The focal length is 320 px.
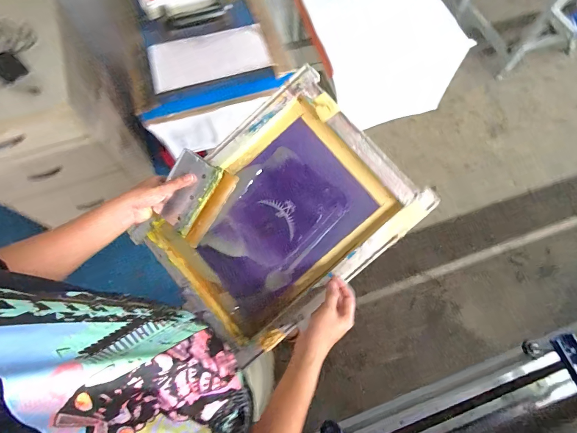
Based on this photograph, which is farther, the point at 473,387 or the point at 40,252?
the point at 473,387

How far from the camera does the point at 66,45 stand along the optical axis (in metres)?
1.32

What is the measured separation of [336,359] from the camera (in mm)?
1439

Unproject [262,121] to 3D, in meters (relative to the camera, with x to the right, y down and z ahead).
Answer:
(-0.052, -0.193, 0.647)

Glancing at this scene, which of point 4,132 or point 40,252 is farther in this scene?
point 4,132

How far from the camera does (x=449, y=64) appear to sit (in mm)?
1061

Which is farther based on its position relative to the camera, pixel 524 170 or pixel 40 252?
pixel 524 170

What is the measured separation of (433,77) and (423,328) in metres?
1.02

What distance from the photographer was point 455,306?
4.689ft

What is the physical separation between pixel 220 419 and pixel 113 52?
1.49 m

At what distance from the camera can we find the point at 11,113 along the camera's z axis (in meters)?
0.99

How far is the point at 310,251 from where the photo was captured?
64.6 cm

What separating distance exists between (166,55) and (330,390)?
1364 millimetres

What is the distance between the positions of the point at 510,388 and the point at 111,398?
697mm

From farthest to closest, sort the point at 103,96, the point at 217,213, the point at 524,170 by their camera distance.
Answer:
1. the point at 524,170
2. the point at 103,96
3. the point at 217,213

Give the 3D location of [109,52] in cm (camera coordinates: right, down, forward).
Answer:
(-75.6, -69.3, 135.2)

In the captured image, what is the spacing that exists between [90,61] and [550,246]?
7.468 ft

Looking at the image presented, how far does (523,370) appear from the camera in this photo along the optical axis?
62.7 cm

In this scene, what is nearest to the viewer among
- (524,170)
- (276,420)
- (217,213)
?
(276,420)

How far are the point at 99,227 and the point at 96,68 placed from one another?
3.903ft

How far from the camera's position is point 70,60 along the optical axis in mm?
1346

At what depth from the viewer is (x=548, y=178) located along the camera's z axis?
1921 mm

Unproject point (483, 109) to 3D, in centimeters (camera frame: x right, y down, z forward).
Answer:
(107.1, -59.0, 175.4)
